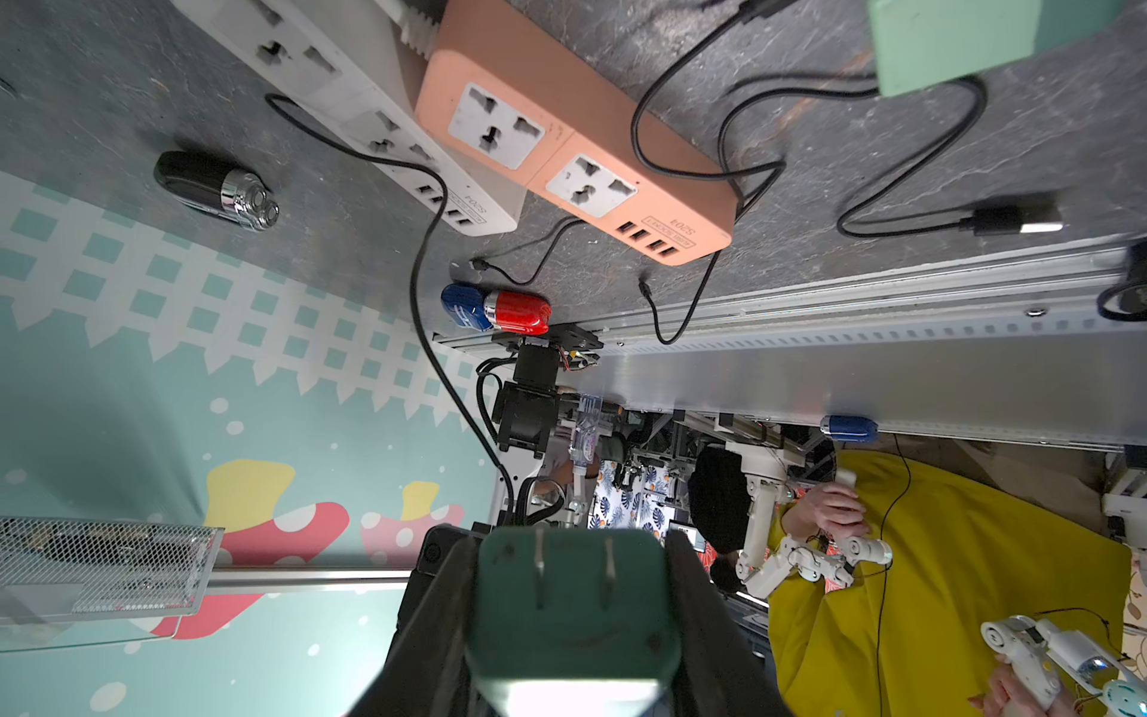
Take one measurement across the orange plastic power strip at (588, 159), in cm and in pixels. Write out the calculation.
Physical span ≈ 15.7 cm
Endpoints: (436, 44), (711, 252)
Apparent span = sqrt((711 - 436)^2 + (252 - 44)^2) = 345 px
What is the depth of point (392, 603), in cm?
75.4
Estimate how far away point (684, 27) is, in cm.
14.6
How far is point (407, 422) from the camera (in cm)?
77.8
